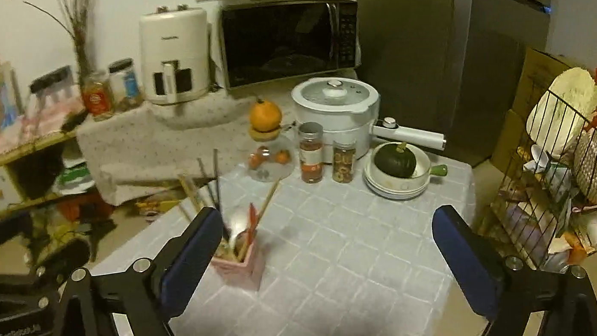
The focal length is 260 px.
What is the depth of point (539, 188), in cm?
44.6
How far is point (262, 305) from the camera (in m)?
0.38
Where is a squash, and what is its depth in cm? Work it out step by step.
Location: (396, 161)
Edges: (373, 160), (416, 160)
Size in the image = 416 - 373 = 43 px
True size ≈ 10.0 cm
Distance = focal length · true size / size in the image = 260 · 10.0 / 43 = 60.5 cm
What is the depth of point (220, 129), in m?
0.83
